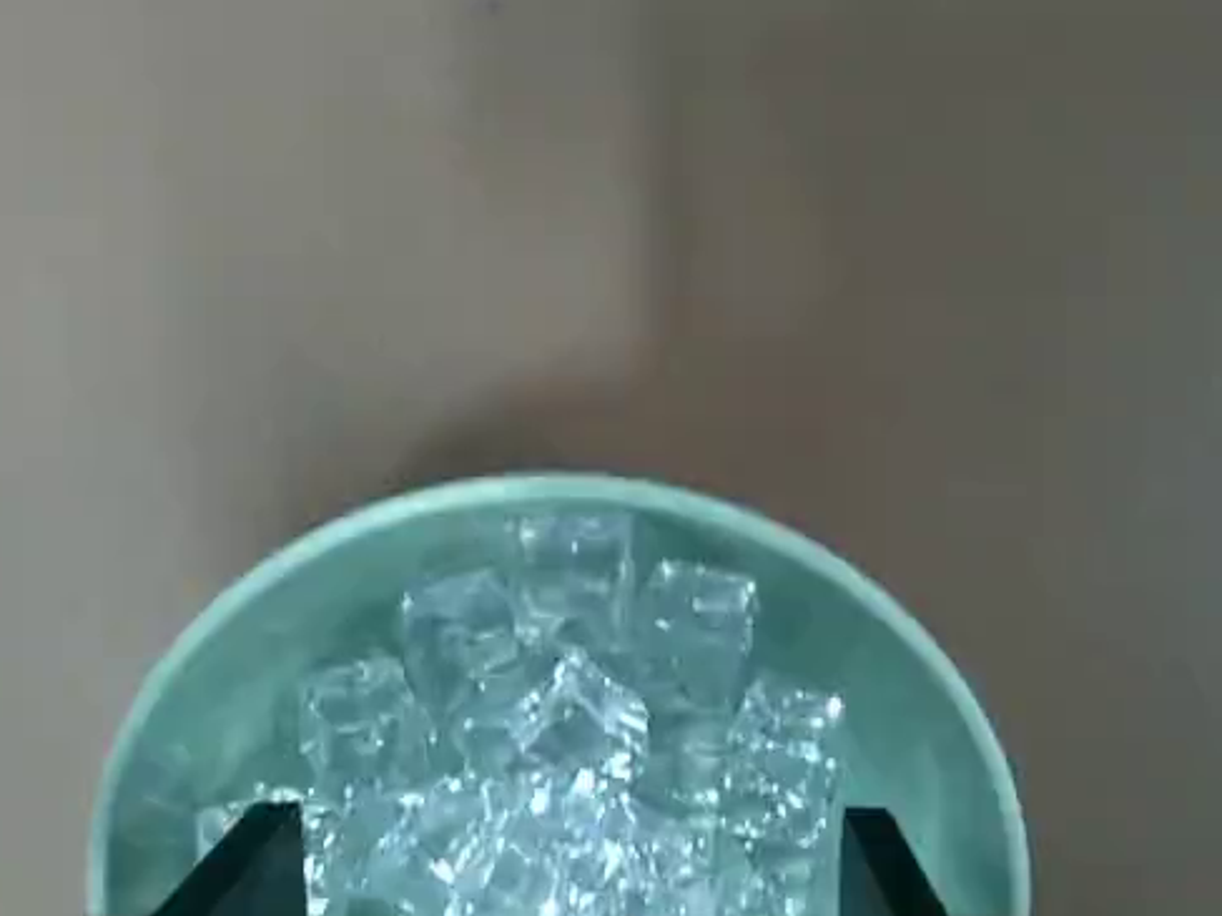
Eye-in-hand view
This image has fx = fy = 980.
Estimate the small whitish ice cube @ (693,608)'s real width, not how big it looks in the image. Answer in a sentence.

Measured across, the small whitish ice cube @ (693,608) comes to 20 mm.

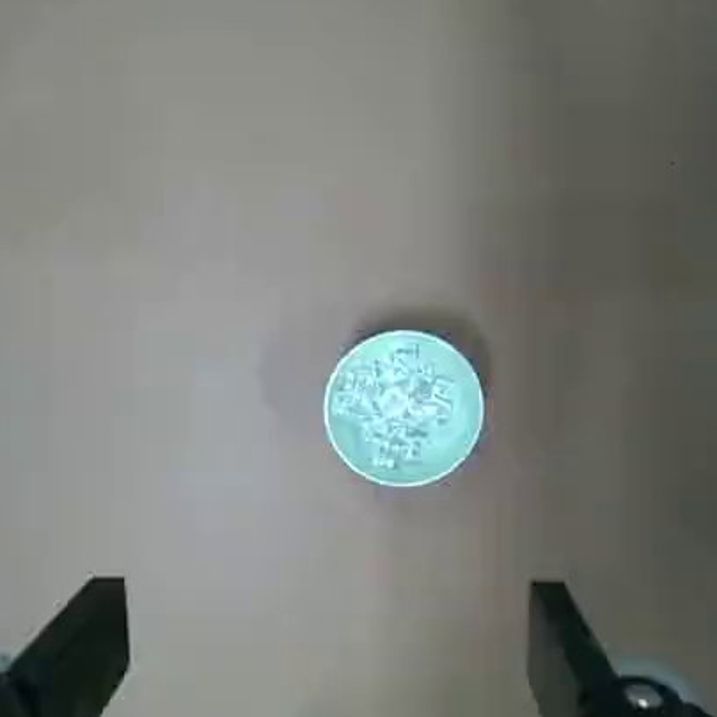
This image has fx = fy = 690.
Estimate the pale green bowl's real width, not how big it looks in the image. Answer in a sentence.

Measured across, the pale green bowl comes to 138 mm.

